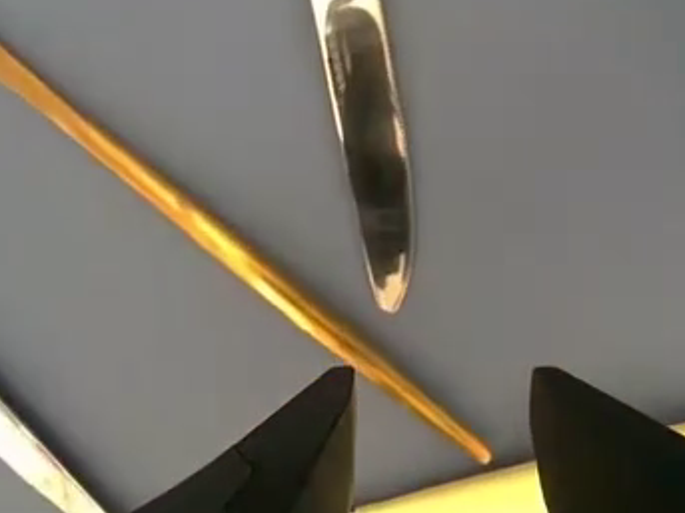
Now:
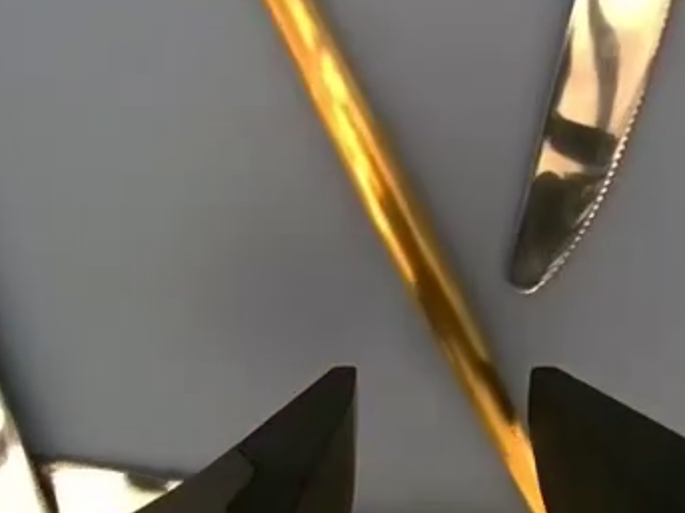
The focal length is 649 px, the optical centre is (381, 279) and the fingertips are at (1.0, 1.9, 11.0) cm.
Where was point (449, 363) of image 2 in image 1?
[368, 376]
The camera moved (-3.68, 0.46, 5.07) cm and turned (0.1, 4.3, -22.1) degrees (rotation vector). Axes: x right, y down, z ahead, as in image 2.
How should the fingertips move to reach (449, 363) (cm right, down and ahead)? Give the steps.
Match in image 1: (368, 376)
Lens distortion: small
Without the rotation = (368, 376) rotated by (-0.1, -4.3, 22.1) degrees = (284, 356)
Shift in x = 284 - 449 = -165 px
Pixels from centre = 284 - 381 = -97 px
Depth = (focal length * move right - pixels from centre * move ahead) / shift = (649 * (-3.68) - (-97) * 5.07) / (-165) = (-2388.32 - (-491.79)) / (-165) = -1896.53 / (-165) = 11.5 cm
Right of the camera = (x - centre x) * depth / focal length = (449 - 381) * 11.5 / 649 = 1.2 cm
Down from the camera = (y - centre y) * depth / focal length = (363 - 279) * 11.5 / 649 = 1.5 cm
From the fingertips = (right, down, depth) - fingertips = (1.2, 1.5, 11.5) - (1.0, 1.9, 11.0) = (0.2, -0.4, 0.5) cm
Between the fingers? maybe
